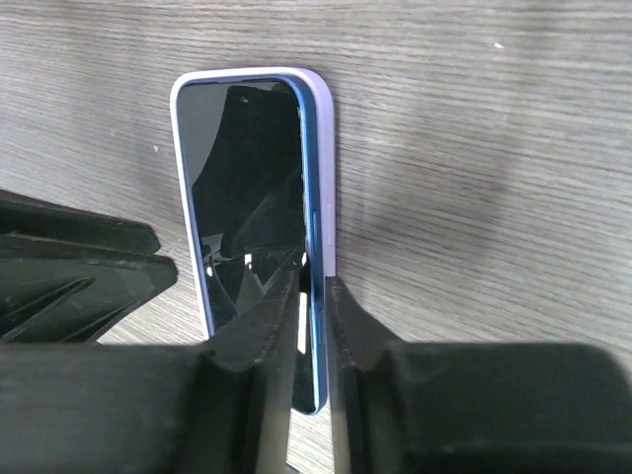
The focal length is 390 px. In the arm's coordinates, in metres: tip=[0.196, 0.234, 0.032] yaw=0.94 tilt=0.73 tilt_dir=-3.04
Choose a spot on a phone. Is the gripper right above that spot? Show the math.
Phone: at (253, 127)
Spot straight below the gripper: (334, 265)
Offset right in the picture ≈ -0.027 m
Offset up in the picture ≈ 0.056 m
Picture right, in the arm's axes = (cos(yaw), sin(yaw)) = (cos(0.94), sin(0.94)) = (0.590, 0.808)
Picture up, in the arm's axes = (-sin(yaw), cos(yaw)) = (-0.808, 0.590)
Move = offset right · picture right + offset up · picture up = -0.027 · (0.590, 0.808) + 0.056 · (-0.808, 0.590) = (-0.061, 0.011) m
Target = tip + move = (0.196, 0.234) + (-0.061, 0.011) = (0.135, 0.245) m
Length of the move = √((-0.061)² + 0.011²) = 0.062 m
Lined up (within 0.02 m)? 0.062 ≥ 0.02, so no
